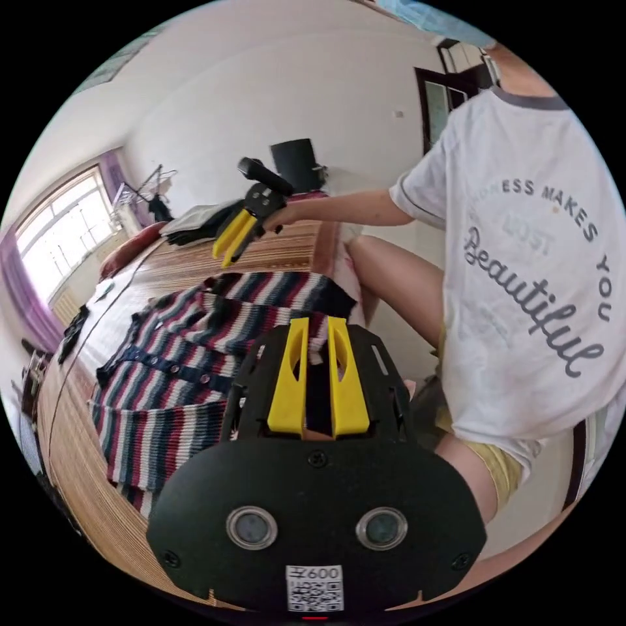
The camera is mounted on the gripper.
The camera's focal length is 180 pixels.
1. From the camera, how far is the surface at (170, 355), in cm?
45.2
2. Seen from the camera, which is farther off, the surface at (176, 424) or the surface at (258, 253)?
surface at (258, 253)
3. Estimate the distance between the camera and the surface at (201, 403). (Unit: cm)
33.6
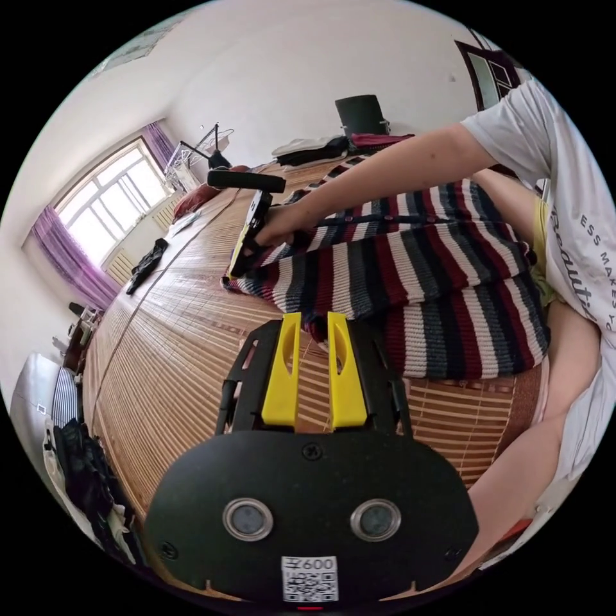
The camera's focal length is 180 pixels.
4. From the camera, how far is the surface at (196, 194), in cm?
138.8
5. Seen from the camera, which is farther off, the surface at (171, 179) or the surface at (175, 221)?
surface at (171, 179)
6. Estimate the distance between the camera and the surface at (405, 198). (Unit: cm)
52.2
